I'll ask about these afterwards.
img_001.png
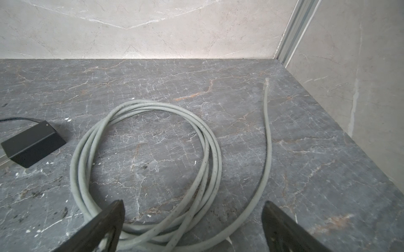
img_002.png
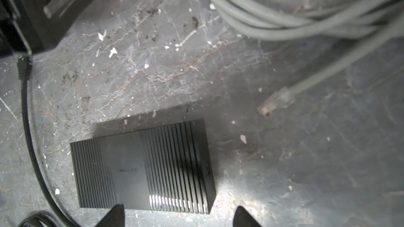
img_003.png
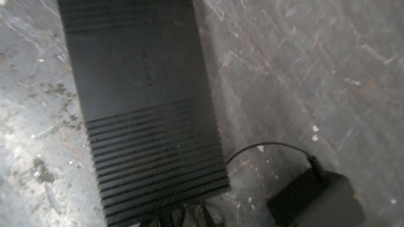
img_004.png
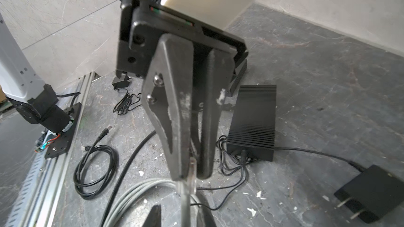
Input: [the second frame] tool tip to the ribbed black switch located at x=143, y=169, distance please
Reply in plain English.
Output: 5.2 cm in a straight line.
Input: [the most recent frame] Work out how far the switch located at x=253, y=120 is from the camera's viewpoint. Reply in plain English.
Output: Estimated at 26.4 cm.
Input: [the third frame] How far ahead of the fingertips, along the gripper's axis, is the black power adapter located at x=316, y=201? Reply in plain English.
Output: Roughly 0.7 cm.
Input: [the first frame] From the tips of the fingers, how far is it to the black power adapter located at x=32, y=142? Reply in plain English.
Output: Estimated at 22.6 cm.
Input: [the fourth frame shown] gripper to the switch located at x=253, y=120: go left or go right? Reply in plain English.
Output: For the switch located at x=253, y=120, it's right.
